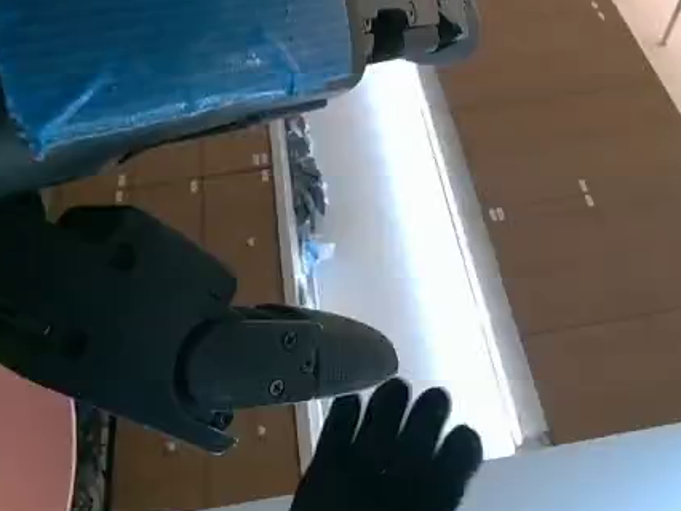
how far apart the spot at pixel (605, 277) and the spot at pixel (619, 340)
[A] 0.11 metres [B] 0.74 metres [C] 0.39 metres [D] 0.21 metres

[D] 0.21 metres

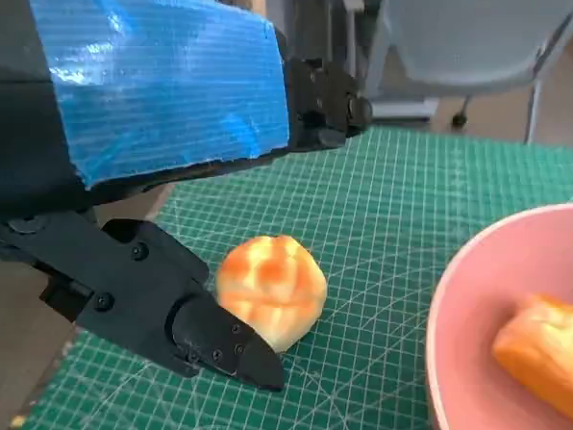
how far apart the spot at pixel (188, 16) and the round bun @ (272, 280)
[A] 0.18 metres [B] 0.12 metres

[A] 0.18 metres

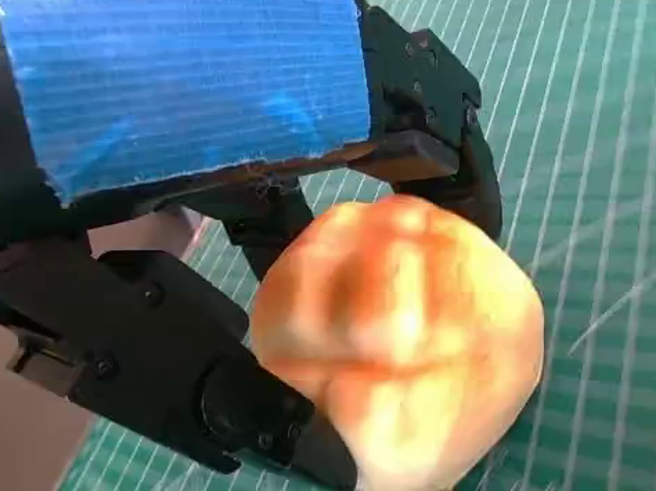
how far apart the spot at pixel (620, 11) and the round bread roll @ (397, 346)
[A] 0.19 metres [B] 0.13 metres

[A] 0.19 metres

